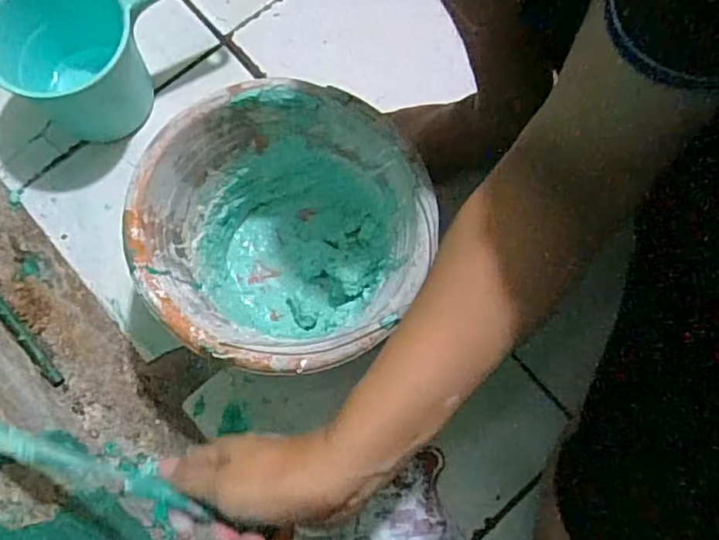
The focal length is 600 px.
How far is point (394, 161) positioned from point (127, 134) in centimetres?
35.3

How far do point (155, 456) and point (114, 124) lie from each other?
37.2cm

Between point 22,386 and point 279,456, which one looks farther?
point 22,386

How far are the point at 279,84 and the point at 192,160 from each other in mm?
106

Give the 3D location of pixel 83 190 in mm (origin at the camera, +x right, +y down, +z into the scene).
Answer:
(-312, -90, 682)

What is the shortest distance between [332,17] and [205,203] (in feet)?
1.027

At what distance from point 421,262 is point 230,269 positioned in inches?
9.93

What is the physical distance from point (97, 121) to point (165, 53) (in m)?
0.115

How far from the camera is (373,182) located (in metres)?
0.579

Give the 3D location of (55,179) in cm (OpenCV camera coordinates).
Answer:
(-34.4, -10.2, 68.4)

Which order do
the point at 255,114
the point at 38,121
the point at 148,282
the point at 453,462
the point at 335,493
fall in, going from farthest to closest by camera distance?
the point at 38,121 > the point at 453,462 > the point at 255,114 > the point at 148,282 > the point at 335,493

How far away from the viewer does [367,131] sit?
0.536 m

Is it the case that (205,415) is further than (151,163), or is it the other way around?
(205,415)

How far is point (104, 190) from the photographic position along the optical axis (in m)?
0.685

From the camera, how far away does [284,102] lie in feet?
1.760

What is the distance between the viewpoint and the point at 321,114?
1.794 ft

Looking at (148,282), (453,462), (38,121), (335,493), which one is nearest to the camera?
(335,493)

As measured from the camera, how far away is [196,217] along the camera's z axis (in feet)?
1.928

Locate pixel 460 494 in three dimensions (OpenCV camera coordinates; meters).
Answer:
(0.103, 0.229, 0.616)

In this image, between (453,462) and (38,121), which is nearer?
(453,462)

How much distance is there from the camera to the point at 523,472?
62.2cm

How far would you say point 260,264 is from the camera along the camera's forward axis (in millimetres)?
662

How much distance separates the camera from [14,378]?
1.875 ft
